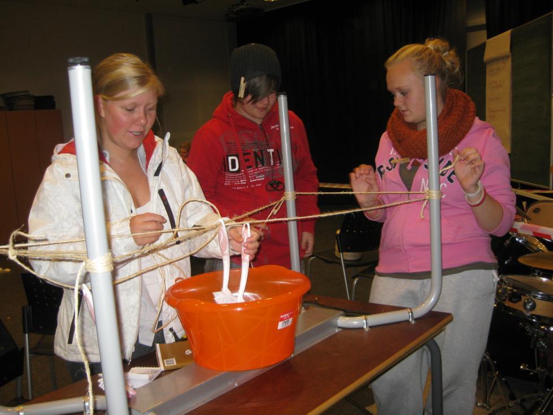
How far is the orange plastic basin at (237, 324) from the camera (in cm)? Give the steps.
Endpoints: (166, 291), (307, 291)
Real size ≈ 25.7 cm
Size in the image = 307 − 166 = 141 px
Focal length ≈ 490 px
Distance from the camera = focal length × real size ÷ size in the image = 490 × 25.7 ÷ 141 = 89.3 cm
